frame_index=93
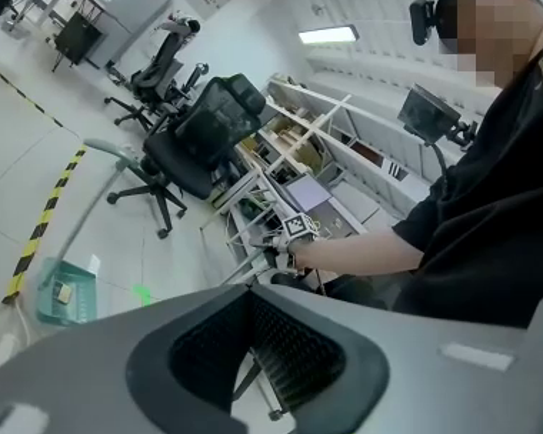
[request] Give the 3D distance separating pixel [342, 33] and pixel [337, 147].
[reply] The distance is about 1.47 metres.
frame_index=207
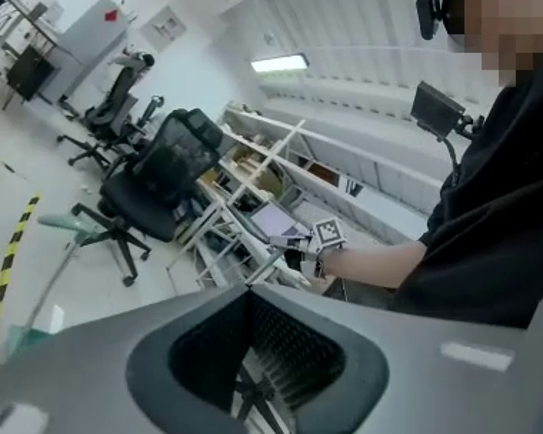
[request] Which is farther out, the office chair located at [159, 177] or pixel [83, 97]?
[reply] Pixel [83, 97] is the farther one.
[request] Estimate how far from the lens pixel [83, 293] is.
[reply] Somewhere near 0.84 metres.
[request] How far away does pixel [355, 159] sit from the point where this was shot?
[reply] Roughly 2.07 metres from the viewpoint.
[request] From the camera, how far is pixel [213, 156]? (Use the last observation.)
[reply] Looks like 1.61 metres.
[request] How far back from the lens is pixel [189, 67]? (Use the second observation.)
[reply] The camera is 2.89 metres from pixel [189, 67].
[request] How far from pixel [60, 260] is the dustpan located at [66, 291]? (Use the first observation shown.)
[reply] Close to 0.28 metres.
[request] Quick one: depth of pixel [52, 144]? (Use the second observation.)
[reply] Depth: 1.36 metres.
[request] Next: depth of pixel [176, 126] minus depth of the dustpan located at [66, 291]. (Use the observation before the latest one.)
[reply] Looks like 0.81 metres.
